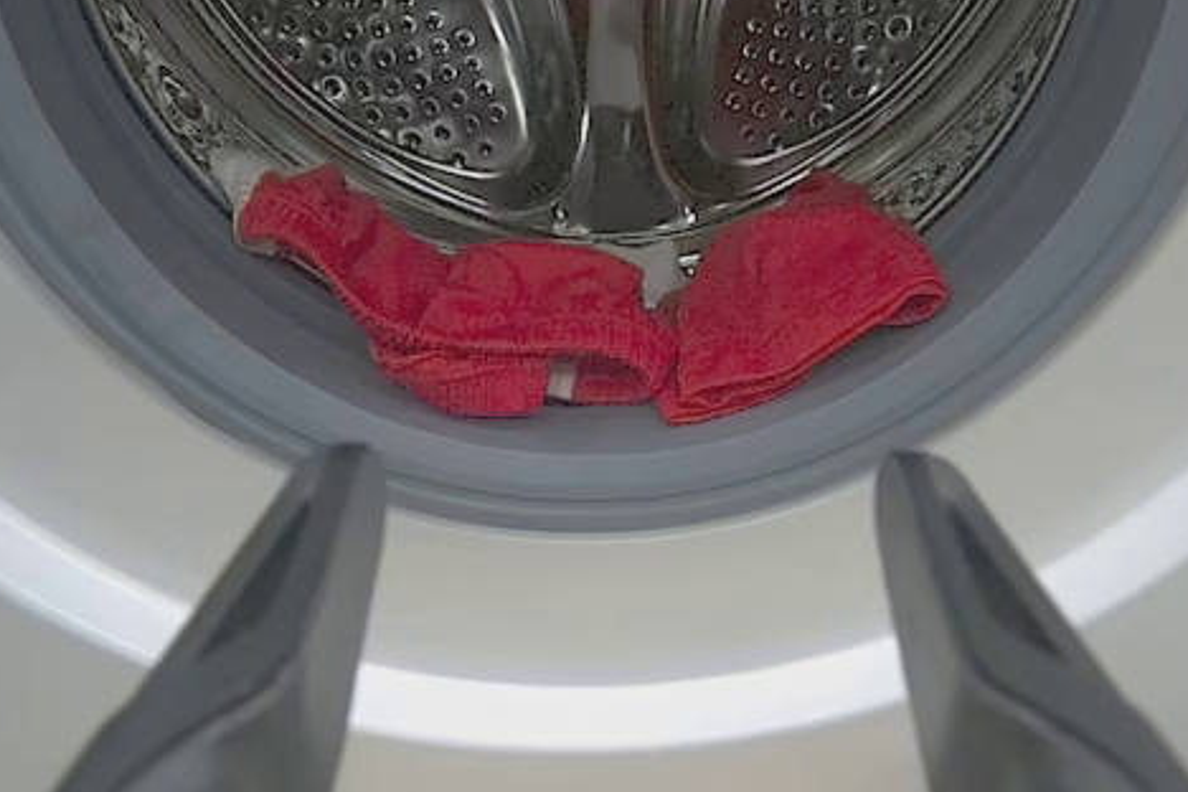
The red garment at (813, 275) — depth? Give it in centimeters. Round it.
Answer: 34cm
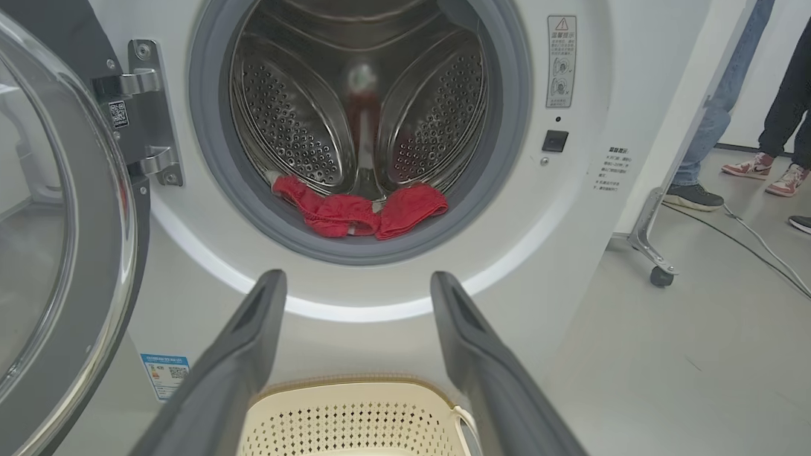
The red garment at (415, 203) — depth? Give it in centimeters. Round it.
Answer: 41cm
